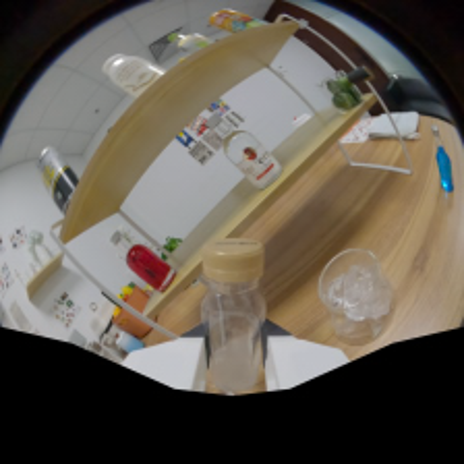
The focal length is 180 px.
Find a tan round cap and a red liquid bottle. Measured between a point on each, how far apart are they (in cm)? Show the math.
Tan round cap: pixel (224, 259), depth ~ 8.5 cm
Red liquid bottle: pixel (141, 259), depth ~ 20.2 cm
Gap in the image plane ~ 10.9 cm
Depth gap = 20.2 - 8.5 = 11.7 cm
Distance = sqrt(gap in the image plane**2 + depth gap**2) = sqrt(10.9**2 + 11.7**2) = 16.0 cm
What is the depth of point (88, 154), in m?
1.61
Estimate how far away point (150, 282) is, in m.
0.21
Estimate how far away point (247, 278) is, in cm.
8.9
